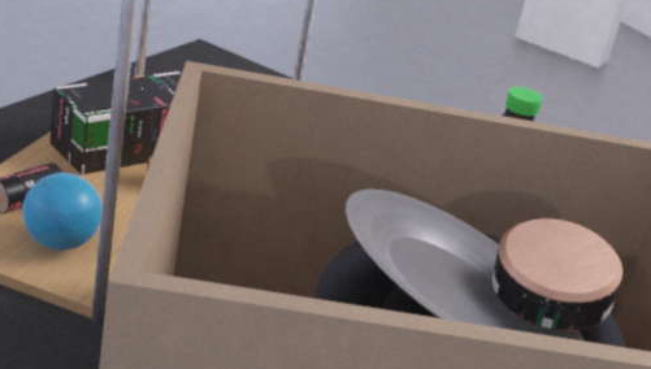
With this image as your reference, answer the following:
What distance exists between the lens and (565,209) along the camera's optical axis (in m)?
0.848

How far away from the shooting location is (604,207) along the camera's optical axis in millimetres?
846

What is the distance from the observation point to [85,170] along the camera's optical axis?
3.422 ft

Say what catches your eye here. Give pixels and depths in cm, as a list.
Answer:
- ball (61, 212): 88.6 cm
- can (556, 274): 70.7 cm
- battery (17, 186): 95.0 cm
- plate (435, 259): 73.6 cm

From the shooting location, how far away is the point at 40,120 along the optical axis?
1151mm

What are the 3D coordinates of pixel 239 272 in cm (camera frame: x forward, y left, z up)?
(88.1, 7.1, -7.3)

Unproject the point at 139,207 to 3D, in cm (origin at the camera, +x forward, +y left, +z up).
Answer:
(61.1, 10.7, -1.3)

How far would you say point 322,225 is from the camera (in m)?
0.858

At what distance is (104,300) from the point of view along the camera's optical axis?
2.804ft

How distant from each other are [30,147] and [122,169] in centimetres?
9.7

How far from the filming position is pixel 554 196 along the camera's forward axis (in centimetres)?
84.2

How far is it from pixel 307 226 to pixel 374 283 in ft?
0.413

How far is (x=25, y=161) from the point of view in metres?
1.047
